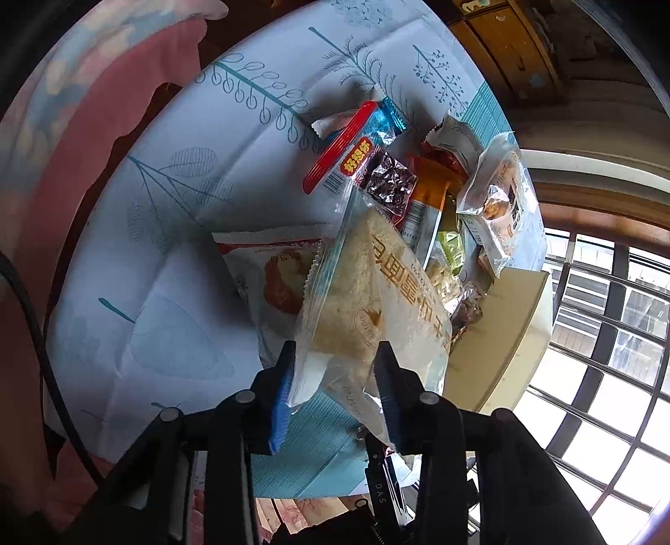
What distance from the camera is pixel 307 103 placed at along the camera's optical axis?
15.8 centimetres

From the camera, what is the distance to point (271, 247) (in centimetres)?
14.1

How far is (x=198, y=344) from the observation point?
16.6 cm

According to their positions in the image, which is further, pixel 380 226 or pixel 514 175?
pixel 514 175

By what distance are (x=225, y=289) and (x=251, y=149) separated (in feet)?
0.321

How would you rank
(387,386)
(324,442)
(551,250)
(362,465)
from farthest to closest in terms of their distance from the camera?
(551,250), (362,465), (324,442), (387,386)

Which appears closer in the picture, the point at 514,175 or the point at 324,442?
the point at 514,175

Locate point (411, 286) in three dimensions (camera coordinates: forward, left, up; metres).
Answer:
(0.152, -0.047, -0.001)

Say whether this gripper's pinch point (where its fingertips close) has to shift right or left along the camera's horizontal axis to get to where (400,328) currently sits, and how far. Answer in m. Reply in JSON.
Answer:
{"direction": "right", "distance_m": 0.038}

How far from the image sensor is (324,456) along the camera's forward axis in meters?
0.262

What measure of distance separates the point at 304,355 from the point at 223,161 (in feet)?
0.429

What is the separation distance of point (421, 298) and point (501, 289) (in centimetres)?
24.2

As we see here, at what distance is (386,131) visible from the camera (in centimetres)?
17.0

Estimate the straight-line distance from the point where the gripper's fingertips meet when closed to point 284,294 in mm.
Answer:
39

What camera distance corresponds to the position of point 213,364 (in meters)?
0.175

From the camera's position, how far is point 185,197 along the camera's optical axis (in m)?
0.139

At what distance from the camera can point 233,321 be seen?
17.5 centimetres

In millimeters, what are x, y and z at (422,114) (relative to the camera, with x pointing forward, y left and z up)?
(209, -90, 172)

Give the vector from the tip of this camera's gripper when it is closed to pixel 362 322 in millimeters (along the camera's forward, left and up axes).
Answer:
(0, -15, 16)

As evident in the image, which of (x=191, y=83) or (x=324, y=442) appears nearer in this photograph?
(x=191, y=83)

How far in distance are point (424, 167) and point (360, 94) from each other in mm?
85

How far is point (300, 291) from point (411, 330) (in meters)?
0.069

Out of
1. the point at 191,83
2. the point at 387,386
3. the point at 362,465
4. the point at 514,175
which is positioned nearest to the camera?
the point at 387,386

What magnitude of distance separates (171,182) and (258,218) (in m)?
0.066

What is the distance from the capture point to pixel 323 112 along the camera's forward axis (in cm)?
16.6

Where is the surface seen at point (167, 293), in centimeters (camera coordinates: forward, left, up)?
(14.8, 11.1, -0.6)

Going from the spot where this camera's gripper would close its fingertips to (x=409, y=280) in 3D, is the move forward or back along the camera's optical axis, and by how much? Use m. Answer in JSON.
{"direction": "forward", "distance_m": 0.021}
